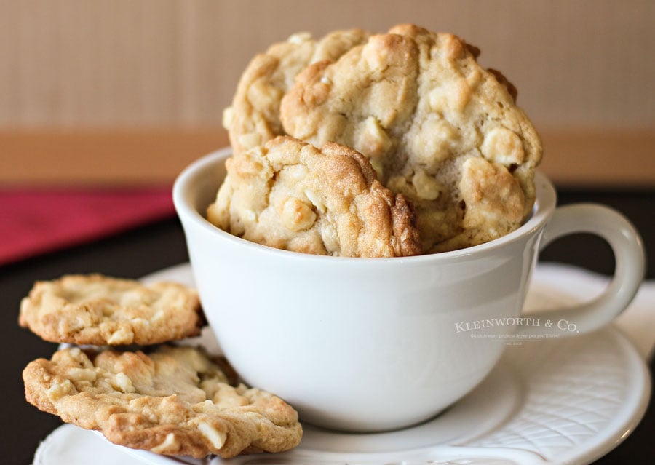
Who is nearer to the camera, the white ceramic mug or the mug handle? the white ceramic mug
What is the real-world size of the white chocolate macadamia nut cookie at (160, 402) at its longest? 2.8 inches
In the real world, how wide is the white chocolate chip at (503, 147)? 0.5 inches
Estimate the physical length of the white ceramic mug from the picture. 4.4 inches
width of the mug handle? 1.2 inches
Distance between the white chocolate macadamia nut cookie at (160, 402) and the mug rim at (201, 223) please 2.0 inches
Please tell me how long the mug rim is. 3.9 inches
